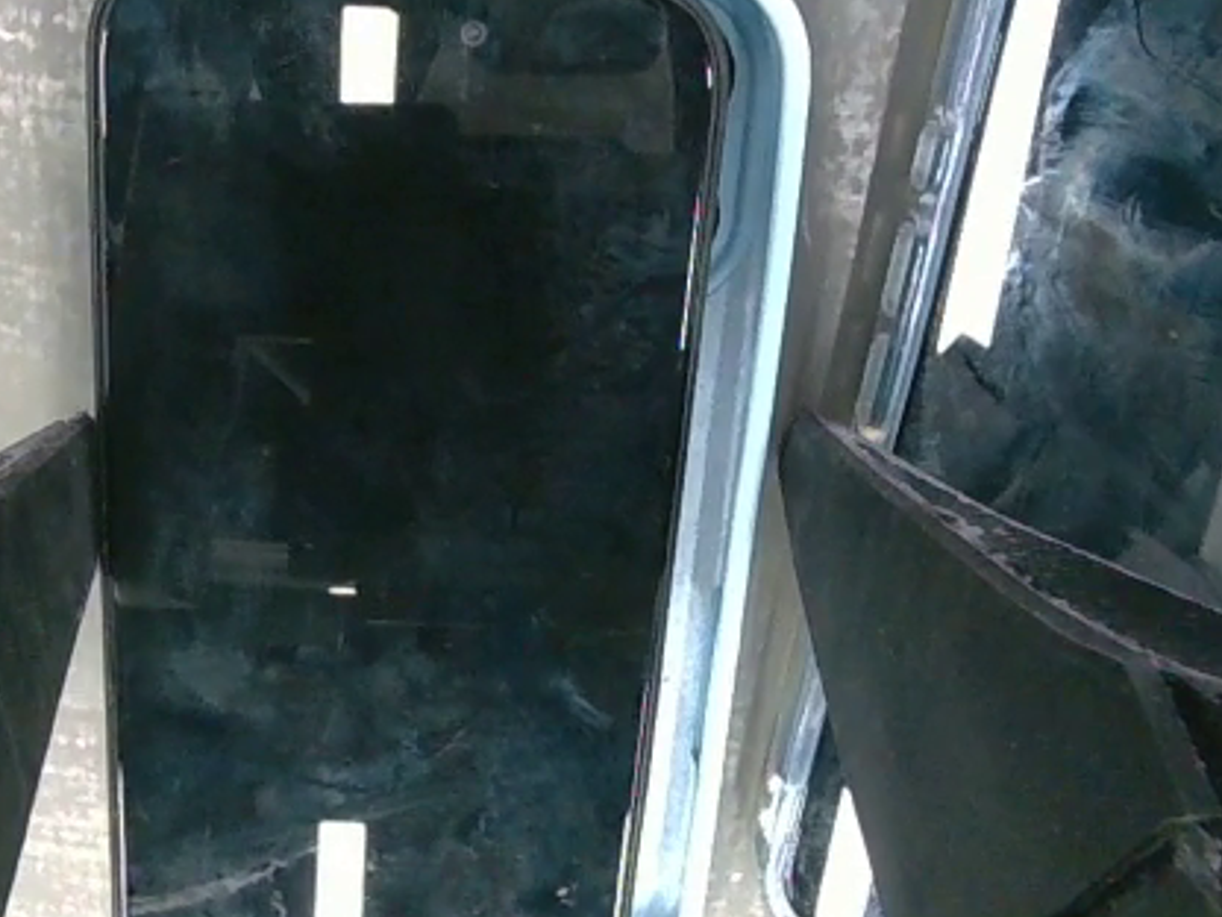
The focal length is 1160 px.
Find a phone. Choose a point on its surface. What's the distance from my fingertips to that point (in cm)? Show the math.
Where the fingertips would meet: at (446, 445), depth ~ 14.9 cm
Phone: at (406, 189), depth ~ 13.1 cm
Forward = object depth - fingertip depth = 13.1 - 14.9 = -1.8 cm
Right of the fingertips ~ -0.4 cm
Down from the fingertips ~ -3.1 cm
Total distance = sqrt(forward**2 + right**2 + down**2) = sqrt((-1.8)**2 + (-0.4)**2 + (-3.1)**2) = 3.6 cm
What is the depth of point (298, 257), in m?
0.133
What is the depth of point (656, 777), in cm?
16.9
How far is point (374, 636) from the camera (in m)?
0.146
